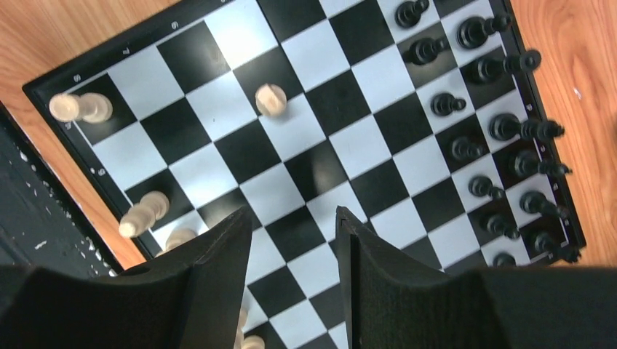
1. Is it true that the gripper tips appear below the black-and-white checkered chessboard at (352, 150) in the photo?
yes
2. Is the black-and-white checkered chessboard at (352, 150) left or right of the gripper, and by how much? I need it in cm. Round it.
4 centimetres right
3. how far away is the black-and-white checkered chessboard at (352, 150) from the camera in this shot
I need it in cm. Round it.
20 centimetres
